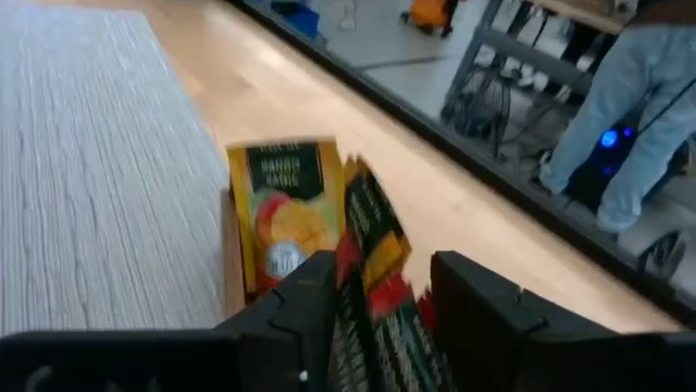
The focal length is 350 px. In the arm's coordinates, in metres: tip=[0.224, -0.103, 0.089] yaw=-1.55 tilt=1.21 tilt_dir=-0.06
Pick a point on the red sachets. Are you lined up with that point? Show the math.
Red sachets: pixel (380, 294)
Where the gripper would land, going straight down: (365, 301)
Error right in the picture ~ 0.006 m
Error up in the picture ~ 0.004 m
Picture right, in the arm's axes = (cos(yaw), sin(yaw)) = (cos(-1.55), sin(-1.55)) = (0.021, -1.000)
Picture up, in the arm's axes = (-sin(yaw), cos(yaw)) = (1.000, 0.021)
Move = error right * picture right + error up * picture up = 0.006 * (0.021, -1.000) + 0.004 * (1.000, 0.021) = (0.004, -0.006) m
Goal = tip + move = (0.224, -0.103) + (0.004, -0.006) = (0.228, -0.109) m
Length of the move = sqrt(0.004**2 + (-0.006)**2) = 0.007 m
Lined up (within 0.02 m)? 0.007 < 0.02, so yes
